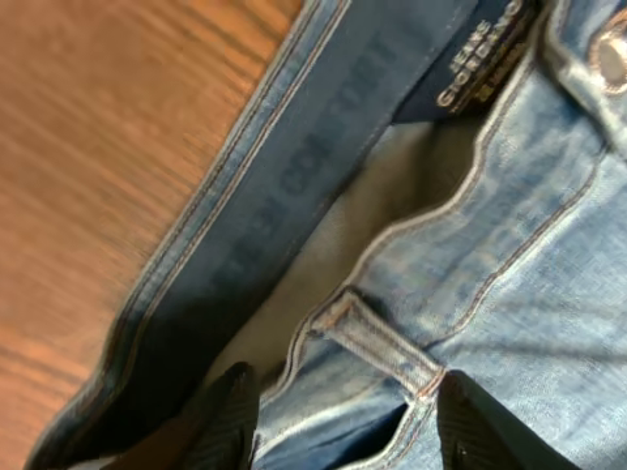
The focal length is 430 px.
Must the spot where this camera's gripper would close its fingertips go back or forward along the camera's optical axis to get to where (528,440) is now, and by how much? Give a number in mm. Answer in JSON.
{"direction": "back", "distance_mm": 35}

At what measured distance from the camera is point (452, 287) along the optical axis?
13.8 centimetres

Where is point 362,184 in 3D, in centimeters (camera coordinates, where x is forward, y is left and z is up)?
(14.2, -1.7, 1.7)

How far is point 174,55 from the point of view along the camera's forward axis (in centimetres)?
13.2

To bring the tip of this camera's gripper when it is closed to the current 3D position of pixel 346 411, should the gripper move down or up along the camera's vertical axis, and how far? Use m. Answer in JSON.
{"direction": "down", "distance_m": 0.030}

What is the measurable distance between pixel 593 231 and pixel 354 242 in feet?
0.271

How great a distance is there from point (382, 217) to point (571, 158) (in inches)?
2.48

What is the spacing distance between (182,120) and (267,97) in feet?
0.092

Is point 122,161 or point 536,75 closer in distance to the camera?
point 536,75

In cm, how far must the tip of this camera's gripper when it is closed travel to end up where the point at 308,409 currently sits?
6.3

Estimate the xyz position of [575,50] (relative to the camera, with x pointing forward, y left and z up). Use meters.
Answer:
(0.116, -0.076, 0.054)

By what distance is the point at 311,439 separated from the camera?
157mm

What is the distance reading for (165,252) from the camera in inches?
6.07

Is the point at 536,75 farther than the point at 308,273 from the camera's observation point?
No

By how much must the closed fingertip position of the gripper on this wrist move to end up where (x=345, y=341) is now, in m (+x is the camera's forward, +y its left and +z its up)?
(0.045, -0.003, -0.001)

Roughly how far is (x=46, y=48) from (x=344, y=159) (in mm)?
96

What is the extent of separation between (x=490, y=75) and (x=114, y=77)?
115 mm

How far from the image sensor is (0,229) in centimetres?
15.5

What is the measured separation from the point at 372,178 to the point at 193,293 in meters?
0.077

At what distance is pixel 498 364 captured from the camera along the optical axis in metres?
0.155

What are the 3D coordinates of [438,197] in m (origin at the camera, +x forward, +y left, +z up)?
(0.132, -0.040, 0.012)

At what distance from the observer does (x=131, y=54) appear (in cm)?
13.3

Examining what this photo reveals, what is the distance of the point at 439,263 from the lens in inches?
5.33

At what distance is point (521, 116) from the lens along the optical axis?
0.123 m

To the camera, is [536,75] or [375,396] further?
[375,396]
